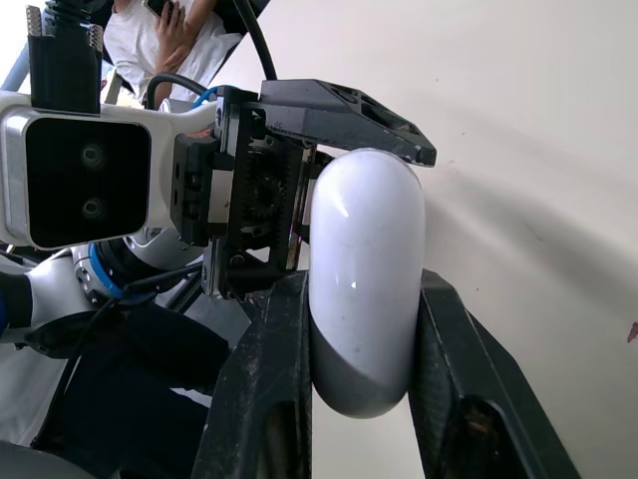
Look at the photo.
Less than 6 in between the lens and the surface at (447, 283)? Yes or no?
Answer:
yes
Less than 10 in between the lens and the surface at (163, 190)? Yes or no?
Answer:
yes
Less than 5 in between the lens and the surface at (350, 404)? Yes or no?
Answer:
yes
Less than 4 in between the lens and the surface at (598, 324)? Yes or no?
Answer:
no
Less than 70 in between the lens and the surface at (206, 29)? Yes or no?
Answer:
yes
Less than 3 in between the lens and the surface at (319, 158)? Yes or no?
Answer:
no
